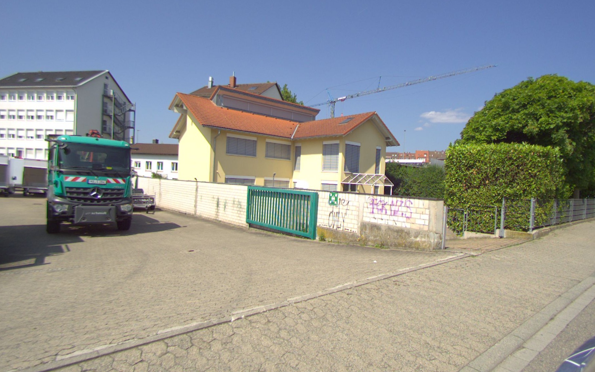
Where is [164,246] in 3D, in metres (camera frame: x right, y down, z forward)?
(-3.66, 1.59, 9.46)

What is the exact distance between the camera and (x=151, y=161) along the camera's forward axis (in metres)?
55.0

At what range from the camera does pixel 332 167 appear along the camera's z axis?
2817cm

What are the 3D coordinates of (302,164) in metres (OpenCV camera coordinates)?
(0.46, -1.91, 30.95)

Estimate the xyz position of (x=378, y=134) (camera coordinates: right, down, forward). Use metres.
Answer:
(7.13, -4.33, 30.16)

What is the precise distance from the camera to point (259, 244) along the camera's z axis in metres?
9.89

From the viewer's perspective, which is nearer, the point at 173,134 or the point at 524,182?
the point at 524,182

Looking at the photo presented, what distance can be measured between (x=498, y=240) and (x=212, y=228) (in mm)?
10448

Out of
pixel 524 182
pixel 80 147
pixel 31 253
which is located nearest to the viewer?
pixel 31 253

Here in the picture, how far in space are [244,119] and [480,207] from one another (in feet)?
74.2

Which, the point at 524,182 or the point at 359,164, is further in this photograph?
the point at 359,164

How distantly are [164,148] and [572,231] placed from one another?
55710 mm

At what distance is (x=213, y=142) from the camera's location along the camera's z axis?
87.8ft

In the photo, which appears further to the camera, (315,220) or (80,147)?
(80,147)

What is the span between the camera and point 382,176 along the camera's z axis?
30.8 m

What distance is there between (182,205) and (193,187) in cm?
174

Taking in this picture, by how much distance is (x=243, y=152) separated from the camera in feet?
93.9

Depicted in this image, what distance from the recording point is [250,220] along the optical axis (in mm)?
13991

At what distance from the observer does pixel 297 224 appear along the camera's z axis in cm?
1176

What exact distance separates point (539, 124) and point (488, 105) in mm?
2737

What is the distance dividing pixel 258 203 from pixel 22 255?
766cm

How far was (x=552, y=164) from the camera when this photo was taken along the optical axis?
411 inches

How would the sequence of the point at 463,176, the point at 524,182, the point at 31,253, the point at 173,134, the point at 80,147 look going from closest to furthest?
the point at 31,253
the point at 524,182
the point at 463,176
the point at 80,147
the point at 173,134
